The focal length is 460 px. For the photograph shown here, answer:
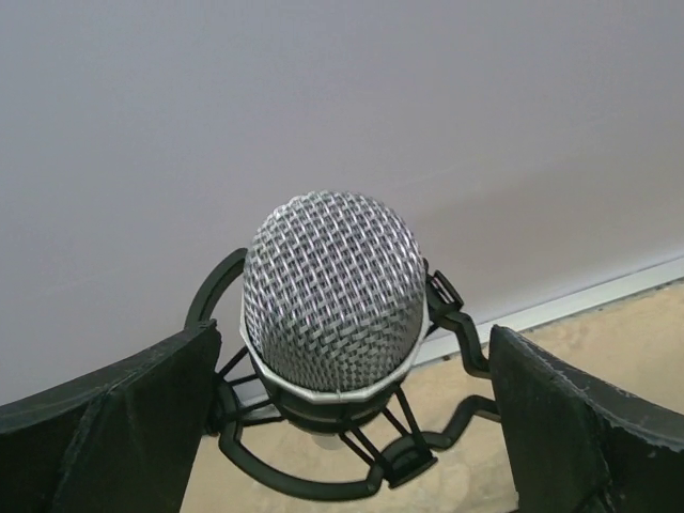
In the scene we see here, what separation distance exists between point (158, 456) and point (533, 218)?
1.071 ft

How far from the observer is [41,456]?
0.074 meters

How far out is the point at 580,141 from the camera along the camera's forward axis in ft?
0.987

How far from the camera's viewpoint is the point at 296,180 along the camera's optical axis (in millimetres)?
289

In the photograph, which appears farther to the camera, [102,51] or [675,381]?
[675,381]

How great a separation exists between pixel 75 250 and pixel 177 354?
0.229 m

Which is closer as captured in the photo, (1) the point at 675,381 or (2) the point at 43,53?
(2) the point at 43,53

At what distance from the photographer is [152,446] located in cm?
10.8

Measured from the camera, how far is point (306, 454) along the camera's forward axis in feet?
1.497

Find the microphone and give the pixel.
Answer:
[331, 290]

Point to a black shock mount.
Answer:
(455, 322)

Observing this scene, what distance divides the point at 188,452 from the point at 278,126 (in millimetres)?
180

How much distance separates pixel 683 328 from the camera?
0.407 m

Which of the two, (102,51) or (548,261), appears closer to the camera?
(102,51)

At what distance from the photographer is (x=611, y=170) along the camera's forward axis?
1.079ft

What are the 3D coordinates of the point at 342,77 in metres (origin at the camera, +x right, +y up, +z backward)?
(0.001, 0.093, -0.239)

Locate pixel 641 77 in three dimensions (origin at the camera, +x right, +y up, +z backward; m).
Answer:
(0.184, 0.110, -0.266)

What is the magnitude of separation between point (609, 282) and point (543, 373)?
0.430m

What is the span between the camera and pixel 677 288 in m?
0.431
